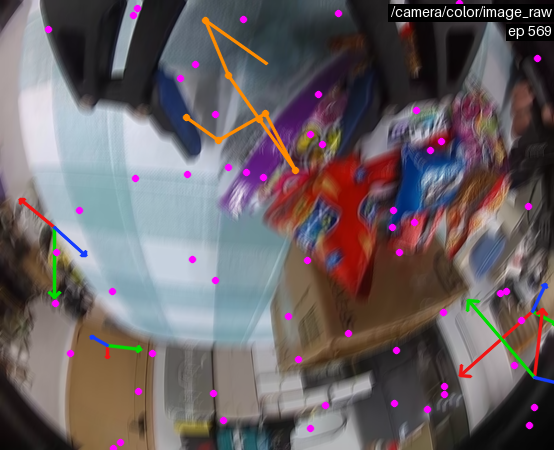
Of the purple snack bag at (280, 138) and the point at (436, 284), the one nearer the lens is the purple snack bag at (280, 138).
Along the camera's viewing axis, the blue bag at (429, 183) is 11.5 cm out.
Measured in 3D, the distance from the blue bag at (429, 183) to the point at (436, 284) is 12.2 cm.
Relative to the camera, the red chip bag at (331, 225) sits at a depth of 13.1 cm.
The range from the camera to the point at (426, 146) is 12.2 cm.
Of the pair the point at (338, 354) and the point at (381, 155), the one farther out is the point at (338, 354).
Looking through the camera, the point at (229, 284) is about 26.7 cm away.
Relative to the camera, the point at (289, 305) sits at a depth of 20.9 cm.
